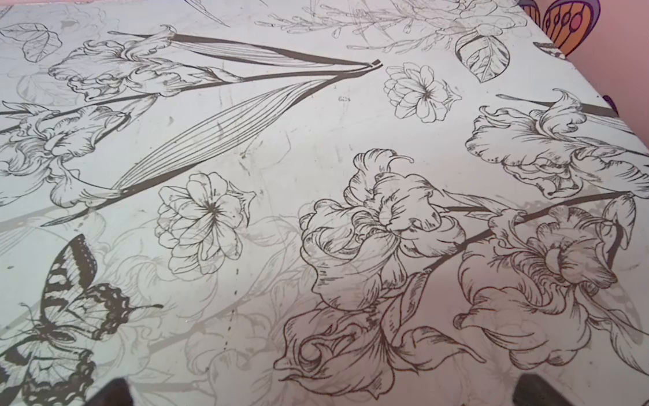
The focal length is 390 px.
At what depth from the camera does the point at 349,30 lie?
33.9 centimetres

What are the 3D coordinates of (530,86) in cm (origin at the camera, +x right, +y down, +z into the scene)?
(16.3, -8.6, 30.3)

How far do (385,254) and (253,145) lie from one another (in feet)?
0.358

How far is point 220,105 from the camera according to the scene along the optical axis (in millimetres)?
277

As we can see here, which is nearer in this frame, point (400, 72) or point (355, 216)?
point (355, 216)

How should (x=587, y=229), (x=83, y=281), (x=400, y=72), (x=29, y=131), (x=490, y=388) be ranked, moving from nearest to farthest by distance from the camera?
(x=490, y=388) → (x=83, y=281) → (x=587, y=229) → (x=29, y=131) → (x=400, y=72)

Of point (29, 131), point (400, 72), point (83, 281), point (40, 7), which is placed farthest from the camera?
point (40, 7)

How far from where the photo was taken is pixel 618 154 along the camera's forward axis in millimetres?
263

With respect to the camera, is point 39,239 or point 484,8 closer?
point 39,239

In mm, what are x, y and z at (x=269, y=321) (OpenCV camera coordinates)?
(-26, 52, 189)

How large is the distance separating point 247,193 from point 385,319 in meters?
0.104

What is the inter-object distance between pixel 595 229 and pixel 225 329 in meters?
0.212

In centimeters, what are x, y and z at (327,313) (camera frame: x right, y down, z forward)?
(0.2, 5.0, 19.2)

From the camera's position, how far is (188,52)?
12.30 inches

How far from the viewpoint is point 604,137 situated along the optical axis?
0.272m

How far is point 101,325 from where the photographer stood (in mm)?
184

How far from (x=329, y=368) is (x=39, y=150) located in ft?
0.721

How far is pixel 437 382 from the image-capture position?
6.93 inches

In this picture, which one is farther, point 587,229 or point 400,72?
point 400,72

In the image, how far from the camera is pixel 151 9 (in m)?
0.348

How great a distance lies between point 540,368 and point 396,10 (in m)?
0.303

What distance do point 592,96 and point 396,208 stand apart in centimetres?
19.8

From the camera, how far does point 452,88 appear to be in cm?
29.8
